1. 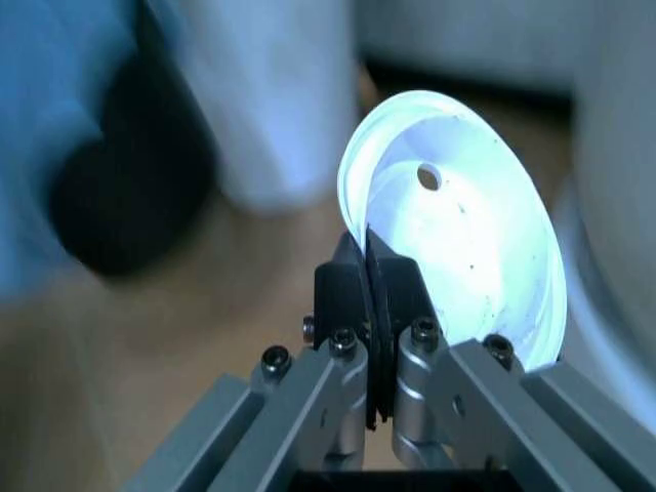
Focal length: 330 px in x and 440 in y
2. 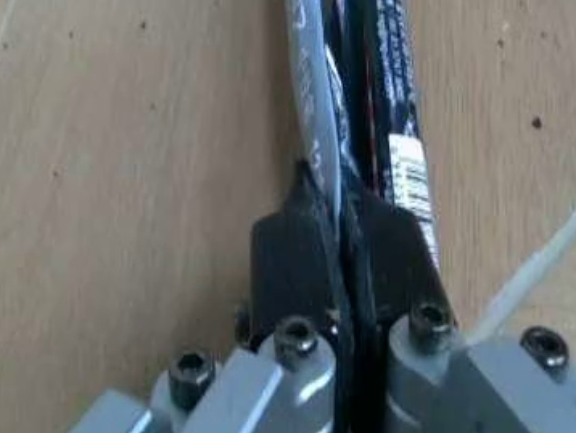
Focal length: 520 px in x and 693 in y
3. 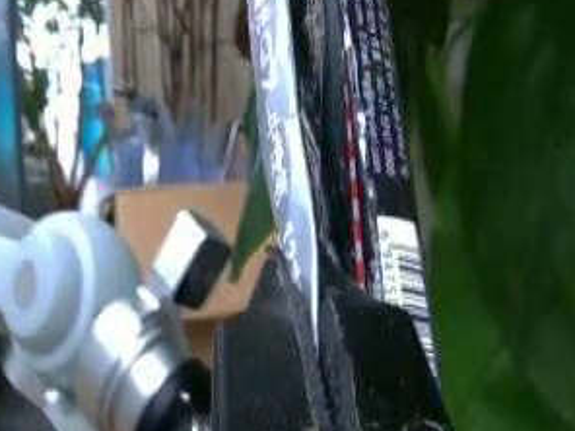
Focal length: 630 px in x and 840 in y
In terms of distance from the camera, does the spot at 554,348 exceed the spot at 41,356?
no

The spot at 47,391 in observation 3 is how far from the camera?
about 47.4 centimetres

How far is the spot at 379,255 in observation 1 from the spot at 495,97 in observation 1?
about 76.0 centimetres

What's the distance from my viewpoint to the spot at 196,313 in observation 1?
about 53.9 centimetres

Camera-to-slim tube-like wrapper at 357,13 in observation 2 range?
about 14.4 centimetres

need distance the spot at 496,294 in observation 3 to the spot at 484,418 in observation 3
about 6.1 centimetres

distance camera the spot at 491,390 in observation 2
about 7.6 centimetres

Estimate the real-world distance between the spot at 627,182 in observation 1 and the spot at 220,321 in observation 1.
about 48.7 centimetres

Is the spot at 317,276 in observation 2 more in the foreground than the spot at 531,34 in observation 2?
yes

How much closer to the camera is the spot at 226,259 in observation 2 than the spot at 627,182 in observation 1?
5.3 centimetres

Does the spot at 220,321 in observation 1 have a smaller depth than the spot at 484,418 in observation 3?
no

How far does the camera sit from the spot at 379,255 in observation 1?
about 11.9 centimetres

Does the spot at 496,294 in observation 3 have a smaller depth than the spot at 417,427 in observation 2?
no

